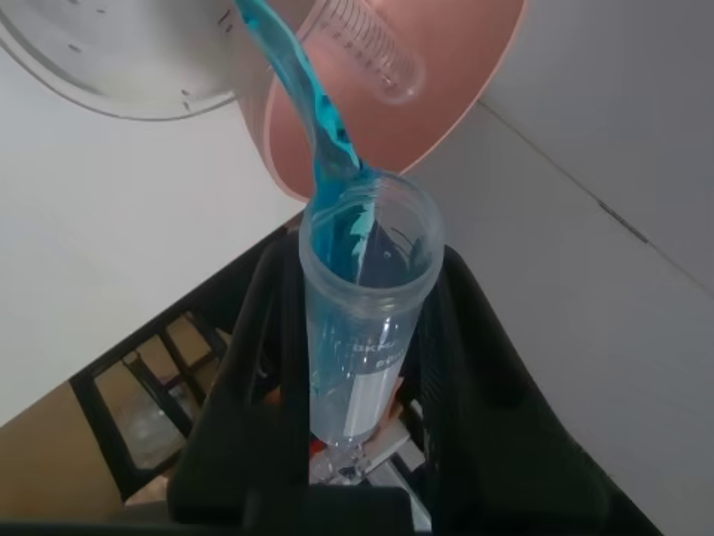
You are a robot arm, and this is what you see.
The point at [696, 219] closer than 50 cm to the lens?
yep
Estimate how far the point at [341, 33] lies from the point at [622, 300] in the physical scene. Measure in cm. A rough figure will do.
I'd say 34 cm.
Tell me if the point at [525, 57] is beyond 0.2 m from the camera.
yep
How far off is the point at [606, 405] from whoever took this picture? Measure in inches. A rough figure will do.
20 in or so.
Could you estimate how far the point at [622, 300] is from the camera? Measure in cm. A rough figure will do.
I'd say 44 cm.
